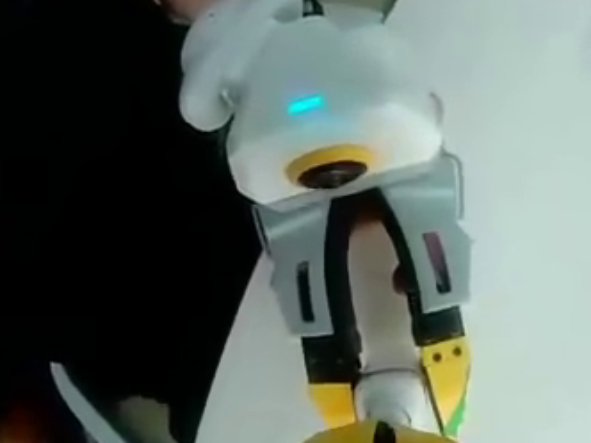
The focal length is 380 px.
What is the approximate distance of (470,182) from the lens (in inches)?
8.71

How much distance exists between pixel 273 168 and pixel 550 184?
7.61 inches

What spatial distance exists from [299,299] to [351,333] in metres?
0.029

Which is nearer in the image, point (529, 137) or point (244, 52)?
point (244, 52)

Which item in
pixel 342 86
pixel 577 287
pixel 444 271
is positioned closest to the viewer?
pixel 342 86

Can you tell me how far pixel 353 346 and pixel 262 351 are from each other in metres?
0.100

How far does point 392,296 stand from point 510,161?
0.387 feet

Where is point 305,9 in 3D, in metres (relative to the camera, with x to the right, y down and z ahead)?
(-0.001, -0.081, 0.130)

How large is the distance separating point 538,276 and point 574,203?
0.186 feet

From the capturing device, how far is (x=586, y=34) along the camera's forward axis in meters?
0.206

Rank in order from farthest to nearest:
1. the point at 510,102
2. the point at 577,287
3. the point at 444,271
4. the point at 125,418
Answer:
the point at 125,418
the point at 510,102
the point at 577,287
the point at 444,271

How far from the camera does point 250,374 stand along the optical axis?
25.1cm

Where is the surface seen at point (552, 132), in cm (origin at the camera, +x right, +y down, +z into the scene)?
(16.9, -6.5, 20.8)

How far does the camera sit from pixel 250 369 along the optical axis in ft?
0.823

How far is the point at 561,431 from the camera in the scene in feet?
0.590

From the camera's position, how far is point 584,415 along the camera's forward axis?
6.93 inches

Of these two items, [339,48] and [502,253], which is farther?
[502,253]

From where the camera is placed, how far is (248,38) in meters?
0.113

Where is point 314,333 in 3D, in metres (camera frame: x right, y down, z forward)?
(0.007, 0.051, 0.167)

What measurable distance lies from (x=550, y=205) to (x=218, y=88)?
21.0 centimetres

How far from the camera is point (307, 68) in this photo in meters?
0.105

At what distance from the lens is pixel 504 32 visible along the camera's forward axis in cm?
22.6

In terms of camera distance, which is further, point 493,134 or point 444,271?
point 493,134
